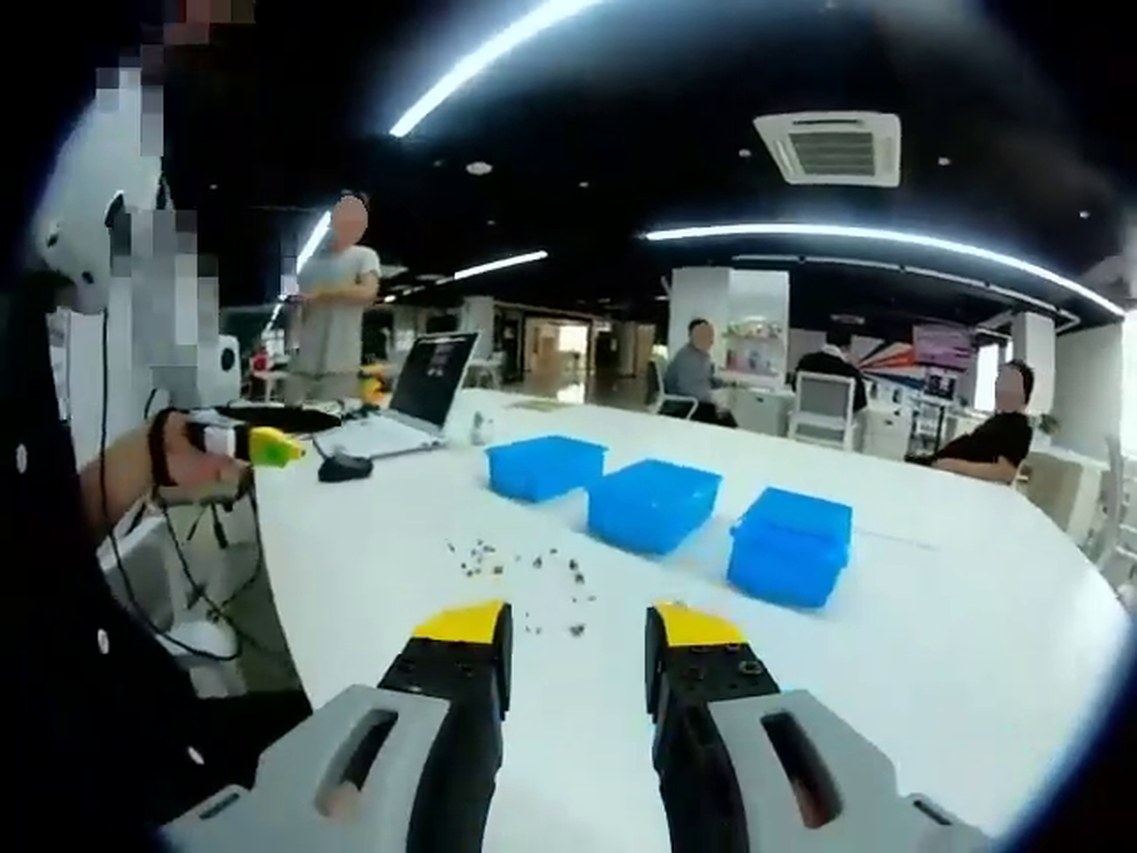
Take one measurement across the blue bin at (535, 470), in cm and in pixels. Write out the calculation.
Physical span ≈ 18.5 cm
Edge pixels: (488, 479), (605, 456)
Apparent span = √((605 − 488)² + (479 − 456)²) = 119 px
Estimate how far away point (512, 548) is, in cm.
38.0
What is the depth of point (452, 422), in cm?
101.3
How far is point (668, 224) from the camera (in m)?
3.671
